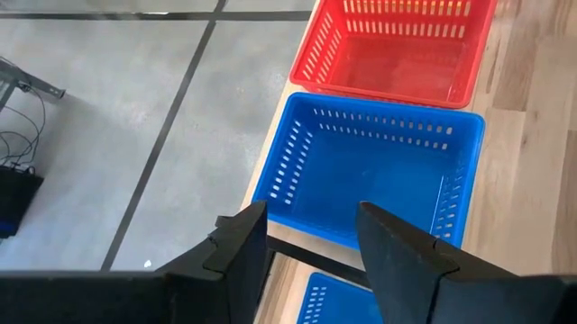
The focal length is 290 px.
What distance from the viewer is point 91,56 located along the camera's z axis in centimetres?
248.2

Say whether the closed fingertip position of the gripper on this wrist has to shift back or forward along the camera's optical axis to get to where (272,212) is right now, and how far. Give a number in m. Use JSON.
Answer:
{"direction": "forward", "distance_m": 0.161}

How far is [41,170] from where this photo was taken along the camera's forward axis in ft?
7.214

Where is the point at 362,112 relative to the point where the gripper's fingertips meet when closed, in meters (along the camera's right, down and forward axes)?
(0.052, -0.065, 0.143)

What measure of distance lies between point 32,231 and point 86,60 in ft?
4.747

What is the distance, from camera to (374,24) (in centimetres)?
32.0

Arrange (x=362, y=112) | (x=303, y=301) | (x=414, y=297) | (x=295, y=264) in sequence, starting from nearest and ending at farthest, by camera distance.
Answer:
(x=414, y=297) < (x=362, y=112) < (x=303, y=301) < (x=295, y=264)

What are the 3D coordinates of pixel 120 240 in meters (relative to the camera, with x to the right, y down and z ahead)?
(-1.000, 0.447, 1.699)

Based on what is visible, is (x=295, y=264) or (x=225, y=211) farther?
(x=225, y=211)

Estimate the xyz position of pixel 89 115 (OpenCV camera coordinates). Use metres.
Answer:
(-1.533, -0.375, 2.205)

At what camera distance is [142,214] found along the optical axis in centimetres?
169.7

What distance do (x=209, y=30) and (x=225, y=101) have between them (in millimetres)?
643

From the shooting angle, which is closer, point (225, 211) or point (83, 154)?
point (225, 211)

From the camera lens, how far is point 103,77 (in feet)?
7.582

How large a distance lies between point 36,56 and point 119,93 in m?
1.466

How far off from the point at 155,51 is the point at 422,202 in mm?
2399

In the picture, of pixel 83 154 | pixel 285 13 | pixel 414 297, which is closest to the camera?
pixel 414 297

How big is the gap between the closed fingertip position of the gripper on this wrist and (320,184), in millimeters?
181

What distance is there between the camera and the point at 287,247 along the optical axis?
0.257 meters

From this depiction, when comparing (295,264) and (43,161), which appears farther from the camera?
(43,161)

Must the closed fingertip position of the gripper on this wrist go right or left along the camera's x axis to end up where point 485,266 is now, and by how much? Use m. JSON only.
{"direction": "right", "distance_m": 0.031}

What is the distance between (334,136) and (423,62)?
0.400ft

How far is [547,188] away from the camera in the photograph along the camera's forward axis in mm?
347

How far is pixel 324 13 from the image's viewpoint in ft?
1.006

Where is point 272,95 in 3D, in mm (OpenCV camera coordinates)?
(-101, -385, 1633)

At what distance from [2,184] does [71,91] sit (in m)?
0.862

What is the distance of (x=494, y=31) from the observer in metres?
0.431
